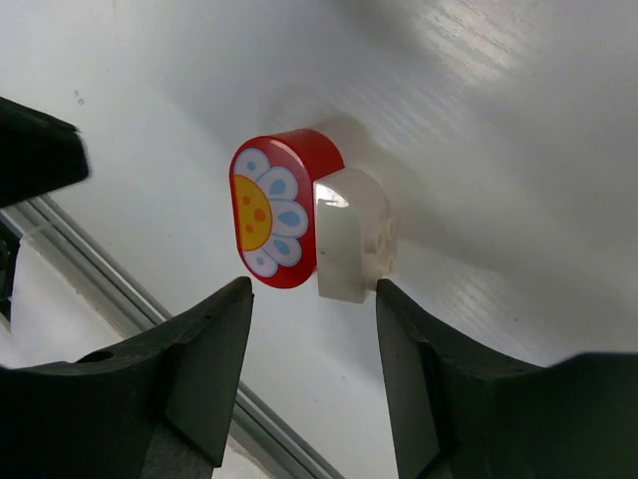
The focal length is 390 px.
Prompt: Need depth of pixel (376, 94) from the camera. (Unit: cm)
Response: 15.3 centimetres.

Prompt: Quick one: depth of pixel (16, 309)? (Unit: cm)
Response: 32.6 centimetres.

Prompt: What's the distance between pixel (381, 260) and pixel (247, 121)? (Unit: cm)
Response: 9.0 centimetres.

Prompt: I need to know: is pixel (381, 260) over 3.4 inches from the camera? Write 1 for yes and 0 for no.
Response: 1

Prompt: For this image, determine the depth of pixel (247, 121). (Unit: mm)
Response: 181 millimetres.

